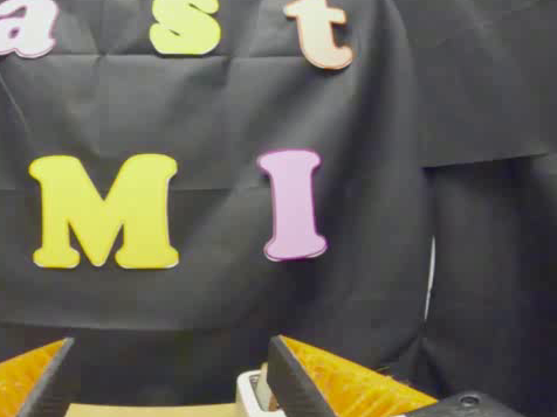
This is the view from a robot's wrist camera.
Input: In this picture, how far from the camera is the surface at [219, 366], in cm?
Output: It's roughly 87.9 cm from the lens.
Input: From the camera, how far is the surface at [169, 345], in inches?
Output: Maybe 32.9 in.
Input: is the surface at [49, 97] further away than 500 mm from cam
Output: yep
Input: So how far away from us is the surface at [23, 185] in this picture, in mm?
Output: I'd say 720 mm.
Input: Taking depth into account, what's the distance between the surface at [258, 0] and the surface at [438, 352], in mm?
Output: Just about 1255 mm.
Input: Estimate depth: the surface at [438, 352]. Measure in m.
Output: The surface at [438, 352] sits about 0.949 m away.
